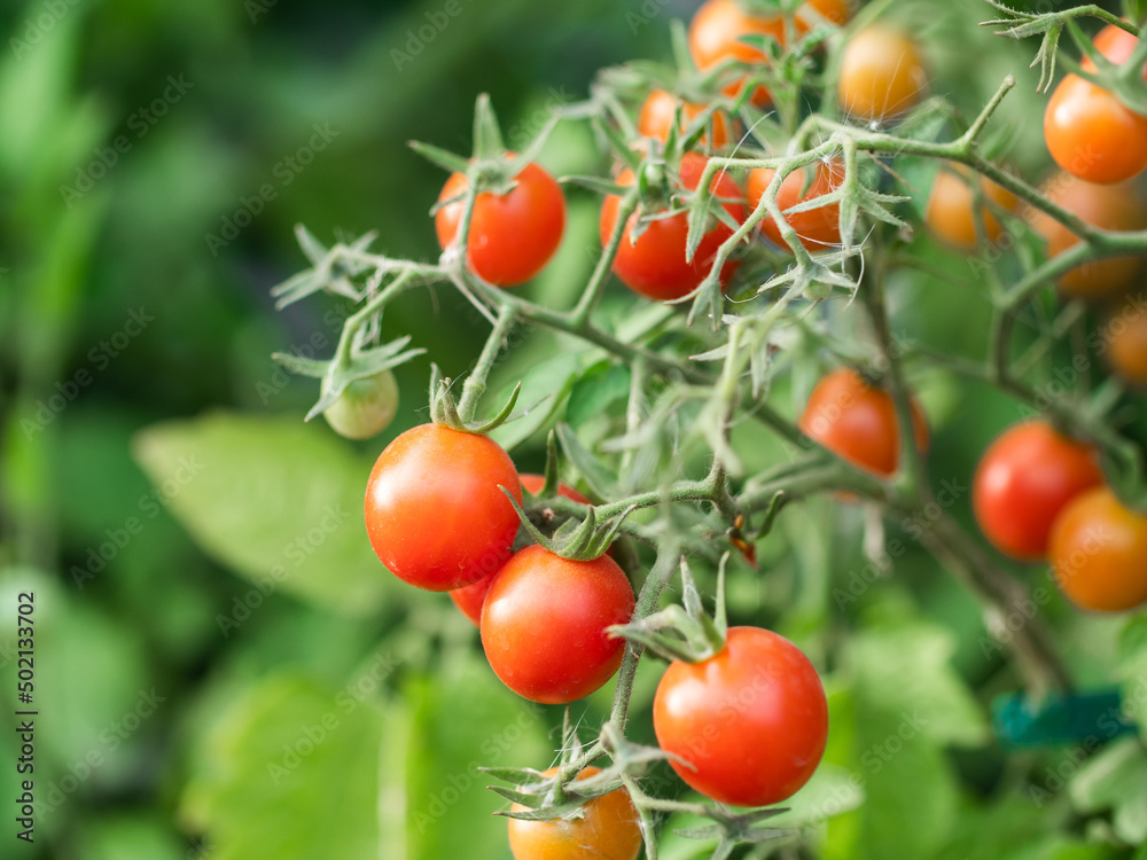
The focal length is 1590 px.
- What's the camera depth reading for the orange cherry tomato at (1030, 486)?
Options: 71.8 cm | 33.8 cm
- 33.8 cm
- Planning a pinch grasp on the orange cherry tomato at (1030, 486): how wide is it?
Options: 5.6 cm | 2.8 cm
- 2.8 cm
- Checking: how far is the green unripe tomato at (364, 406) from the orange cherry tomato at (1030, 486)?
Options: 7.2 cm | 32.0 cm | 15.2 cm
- 15.2 cm
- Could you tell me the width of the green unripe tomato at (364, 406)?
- 1.3 cm
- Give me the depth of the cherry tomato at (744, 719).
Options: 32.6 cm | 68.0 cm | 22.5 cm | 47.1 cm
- 22.5 cm
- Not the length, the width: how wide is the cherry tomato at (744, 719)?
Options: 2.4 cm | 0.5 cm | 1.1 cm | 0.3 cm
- 2.4 cm
